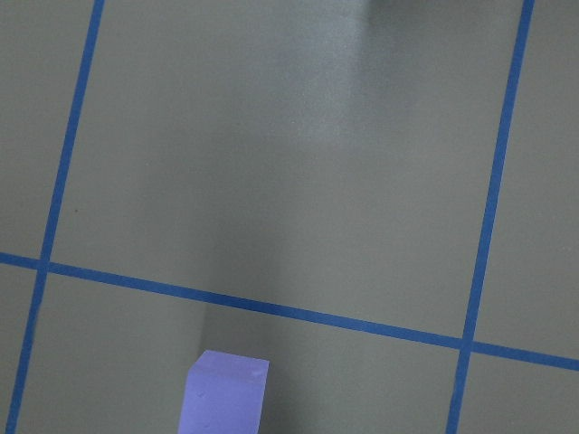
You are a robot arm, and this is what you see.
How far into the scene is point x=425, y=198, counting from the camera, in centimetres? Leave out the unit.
39.0
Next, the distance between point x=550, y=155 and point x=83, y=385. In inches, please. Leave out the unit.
19.2
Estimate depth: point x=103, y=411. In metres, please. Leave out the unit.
0.390
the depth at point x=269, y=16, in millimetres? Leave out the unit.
399
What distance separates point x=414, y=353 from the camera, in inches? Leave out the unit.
15.2
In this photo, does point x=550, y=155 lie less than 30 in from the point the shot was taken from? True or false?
True
